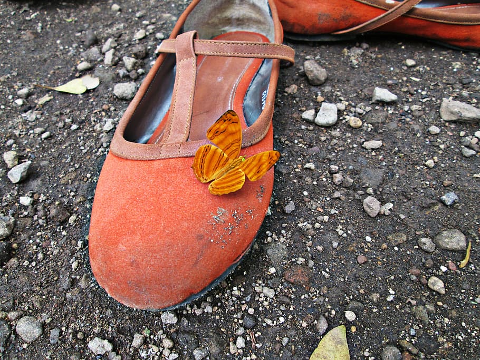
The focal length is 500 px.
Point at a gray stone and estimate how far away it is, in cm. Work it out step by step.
Position in the image: (451, 240)
Edges: (433, 238), (466, 242)
Size in pixels = √((466 - 433)² + (242 - 238)²) = 33 px
Actual size ≈ 1.7 cm
Distance from the camera = focal length × actual size / size in pixels = 500 × 1.7 / 33 = 25.8 cm
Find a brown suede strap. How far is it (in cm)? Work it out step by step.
Position in the image: (189, 73)
Edges: (155, 142), (280, 44)
Size in pixels = √((280 - 155)² + (142 - 44)²) = 159 px
Actual size ≈ 8.6 cm
Distance from the camera = focal length × actual size / size in pixels = 500 × 8.6 / 159 = 27.0 cm
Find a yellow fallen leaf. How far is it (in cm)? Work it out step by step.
Position in the image: (76, 85)
Edges: (34, 84), (99, 81)
Size in pixels = √((99 - 34)² + (84 - 81)²) = 65 px
Actual size ≈ 4.6 cm
Distance from the camera = focal length × actual size / size in pixels = 500 × 4.6 / 65 = 35.4 cm
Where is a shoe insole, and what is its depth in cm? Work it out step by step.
Position in the image: (219, 86)
Edges: (151, 143), (259, 33)
Size in pixels = √((259 - 151)² + (143 - 33)²) = 154 px
Actual size ≈ 9.6 cm
Distance from the camera = focal length × actual size / size in pixels = 500 × 9.6 / 154 = 31.2 cm
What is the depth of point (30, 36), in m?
0.39
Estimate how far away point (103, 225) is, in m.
0.24
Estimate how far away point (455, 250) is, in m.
0.26
